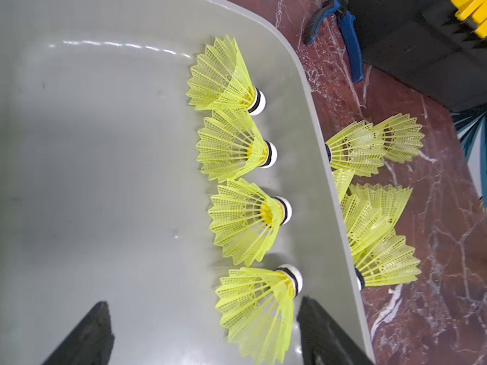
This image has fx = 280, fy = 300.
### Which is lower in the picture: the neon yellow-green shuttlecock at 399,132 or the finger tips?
the finger tips

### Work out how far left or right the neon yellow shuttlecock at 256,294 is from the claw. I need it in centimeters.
4.2 cm right

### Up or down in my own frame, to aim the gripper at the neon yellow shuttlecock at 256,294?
down

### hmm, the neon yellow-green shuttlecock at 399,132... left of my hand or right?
right

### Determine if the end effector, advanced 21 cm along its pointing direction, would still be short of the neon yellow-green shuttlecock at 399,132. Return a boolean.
true

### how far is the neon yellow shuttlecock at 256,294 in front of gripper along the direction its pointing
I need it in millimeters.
roughly 90 mm

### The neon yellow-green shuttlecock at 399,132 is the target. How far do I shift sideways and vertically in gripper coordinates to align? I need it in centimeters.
25.7 cm right and 5.2 cm down

